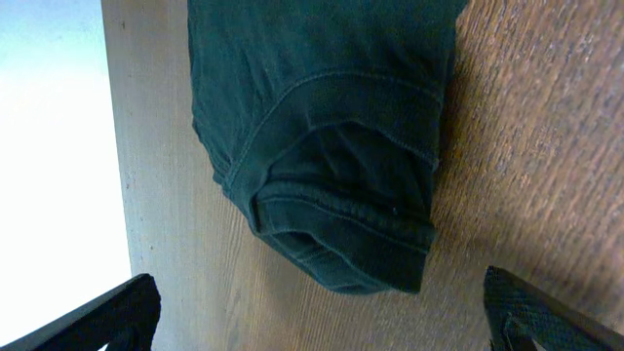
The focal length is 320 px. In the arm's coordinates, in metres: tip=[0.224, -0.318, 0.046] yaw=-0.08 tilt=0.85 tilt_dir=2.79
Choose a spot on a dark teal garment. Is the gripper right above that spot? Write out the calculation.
Dark teal garment: at (322, 73)
Spot straight below the gripper: (349, 269)
Gap right in the picture: about -0.018 m
Gap up in the picture: about 0.065 m
Picture right, in the arm's axes = (cos(yaw), sin(yaw)) = (cos(-0.08), sin(-0.08)) = (0.997, -0.080)
Picture up, in the arm's axes = (-sin(yaw), cos(yaw)) = (0.080, 0.997)
Move = gap right * picture right + gap up * picture up = -0.018 * (0.997, -0.080) + 0.065 * (0.080, 0.997) = (-0.013, 0.066) m
Goal = tip + move = (0.224, -0.318) + (-0.013, 0.066) = (0.211, -0.252) m
Length of the move = sqrt((-0.013)^2 + 0.066^2) = 0.067 m
Lined up (within 0.02 m)? 0.067 >= 0.02, so no
